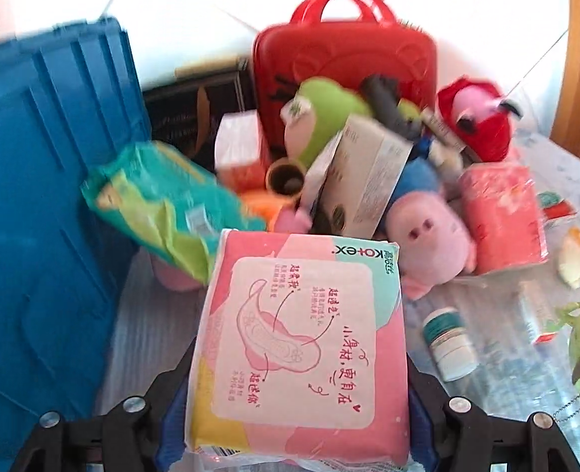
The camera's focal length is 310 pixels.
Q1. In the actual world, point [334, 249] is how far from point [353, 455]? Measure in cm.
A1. 6.8

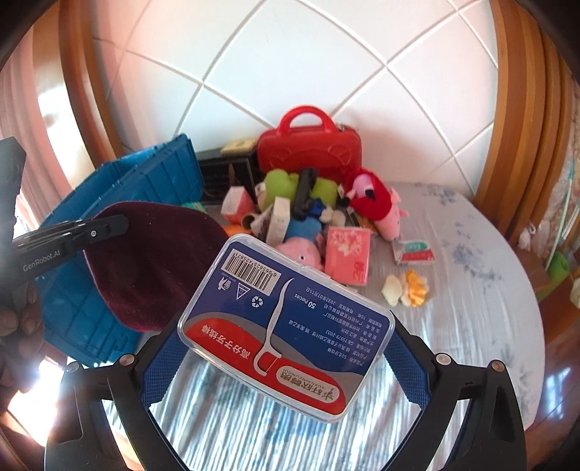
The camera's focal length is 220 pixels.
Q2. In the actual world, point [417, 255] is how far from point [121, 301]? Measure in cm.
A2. 57.7

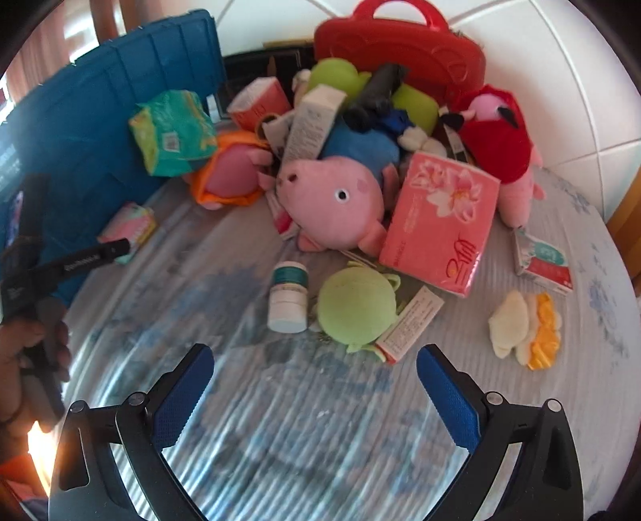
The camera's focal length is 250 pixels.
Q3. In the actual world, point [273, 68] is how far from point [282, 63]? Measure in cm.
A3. 2.3

